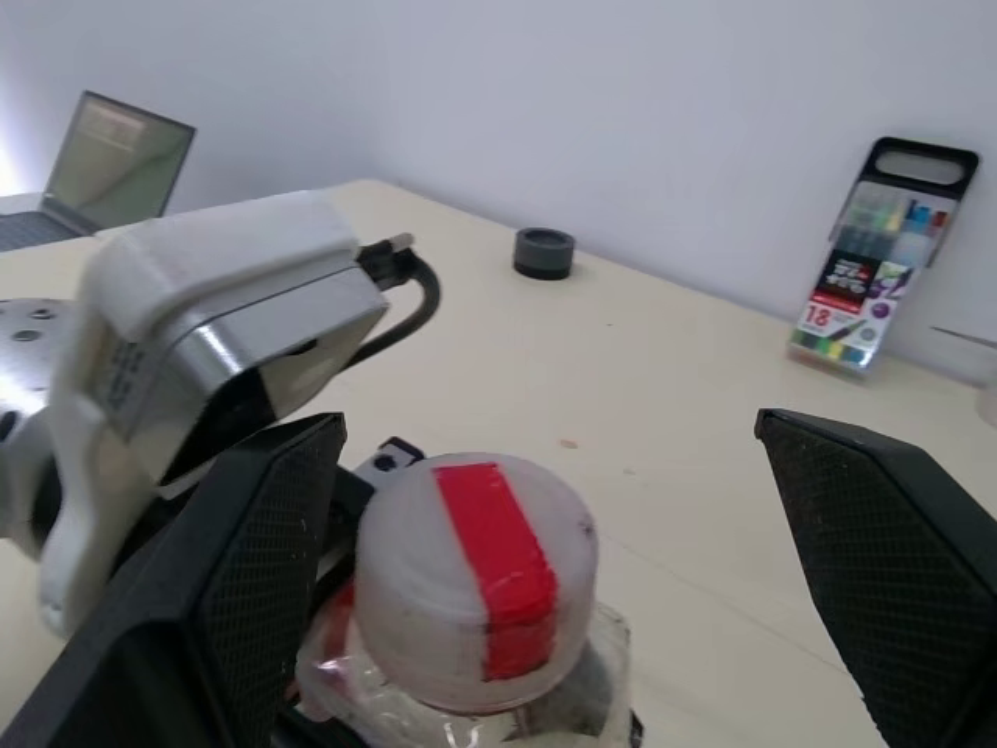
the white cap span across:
36 millimetres
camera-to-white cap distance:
90 millimetres
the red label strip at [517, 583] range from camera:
86 millimetres
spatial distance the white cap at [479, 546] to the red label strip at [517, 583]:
8 millimetres
